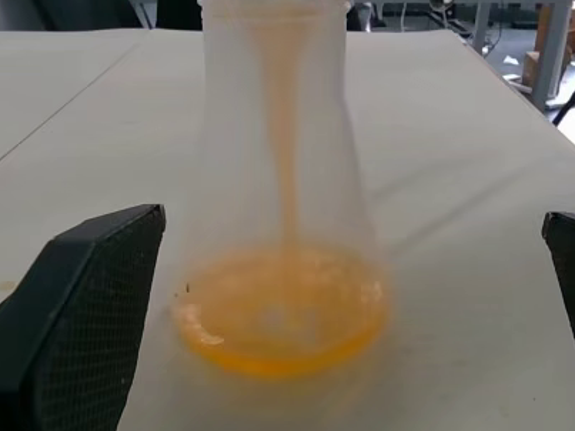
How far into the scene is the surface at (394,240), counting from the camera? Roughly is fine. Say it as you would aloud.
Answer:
twenty-nine centimetres
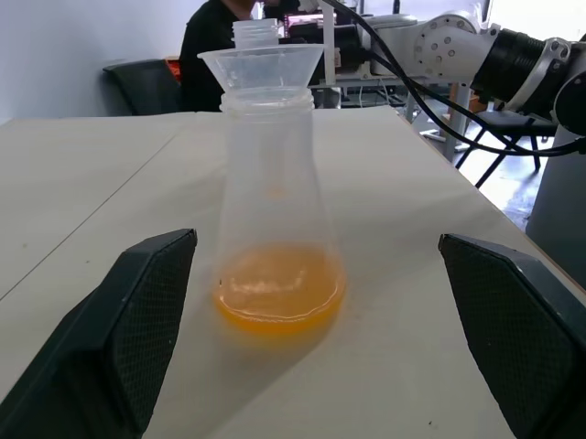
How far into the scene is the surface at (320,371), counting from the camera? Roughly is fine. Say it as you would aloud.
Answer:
eighteen centimetres
